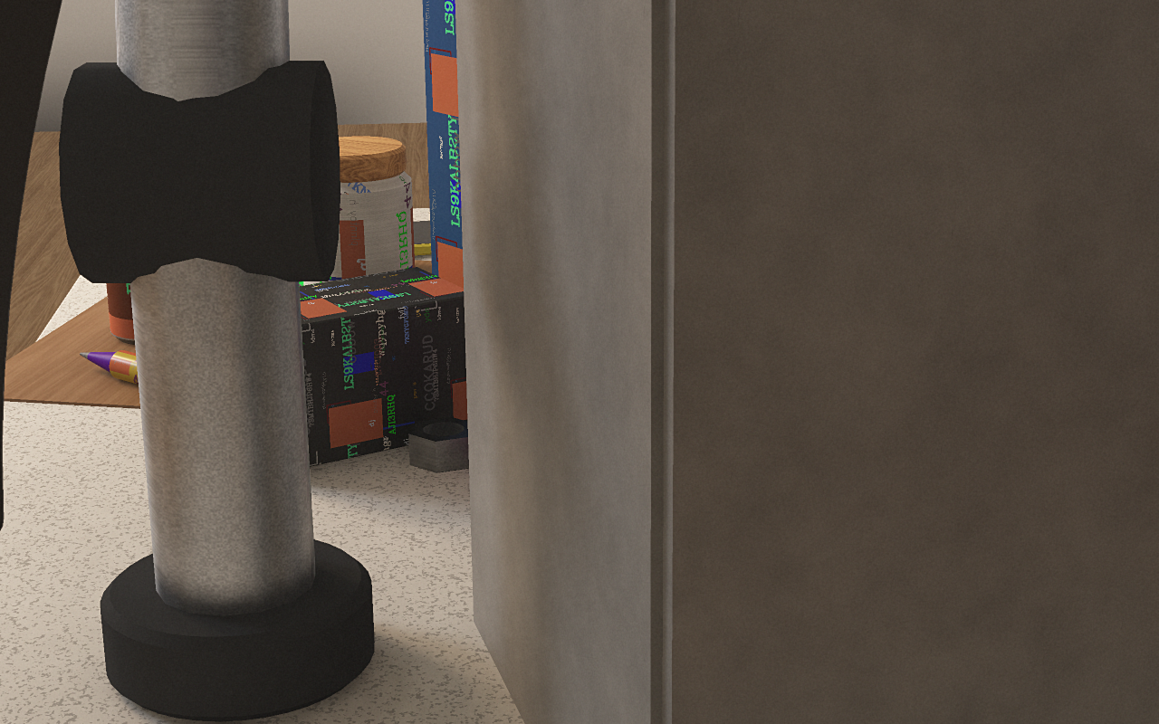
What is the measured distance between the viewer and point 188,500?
0.710 metres

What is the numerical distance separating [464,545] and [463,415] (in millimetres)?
144

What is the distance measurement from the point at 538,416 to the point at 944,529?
16.1cm

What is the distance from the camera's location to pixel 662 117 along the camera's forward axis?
489mm

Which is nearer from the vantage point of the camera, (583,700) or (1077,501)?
(1077,501)

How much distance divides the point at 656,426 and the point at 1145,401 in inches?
5.62

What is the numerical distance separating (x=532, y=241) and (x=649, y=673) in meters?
0.161

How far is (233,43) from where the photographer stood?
26.37 inches

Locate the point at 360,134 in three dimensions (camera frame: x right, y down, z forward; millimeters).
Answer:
(-632, -659, 5530)

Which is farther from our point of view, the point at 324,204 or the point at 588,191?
the point at 324,204

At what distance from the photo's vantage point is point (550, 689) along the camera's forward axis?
0.663 metres

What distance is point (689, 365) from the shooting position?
0.502 metres

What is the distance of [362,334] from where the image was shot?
3.151ft

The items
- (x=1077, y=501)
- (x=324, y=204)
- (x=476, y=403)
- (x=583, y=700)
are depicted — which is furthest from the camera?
(x=476, y=403)

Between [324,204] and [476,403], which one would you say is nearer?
[324,204]

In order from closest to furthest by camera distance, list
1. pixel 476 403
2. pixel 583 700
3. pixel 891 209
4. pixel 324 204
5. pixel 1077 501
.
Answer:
pixel 891 209 < pixel 1077 501 < pixel 583 700 < pixel 324 204 < pixel 476 403

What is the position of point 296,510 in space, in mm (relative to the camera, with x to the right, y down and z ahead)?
(-108, 57, 728)

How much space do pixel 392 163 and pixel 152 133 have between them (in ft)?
1.279

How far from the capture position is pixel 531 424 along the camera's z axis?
2.153 ft

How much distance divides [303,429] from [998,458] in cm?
29.5

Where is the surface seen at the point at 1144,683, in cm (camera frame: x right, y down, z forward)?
(16.9, 9.6, 57.2)

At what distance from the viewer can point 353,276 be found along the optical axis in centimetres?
105.4

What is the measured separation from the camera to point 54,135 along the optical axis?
219.07 inches
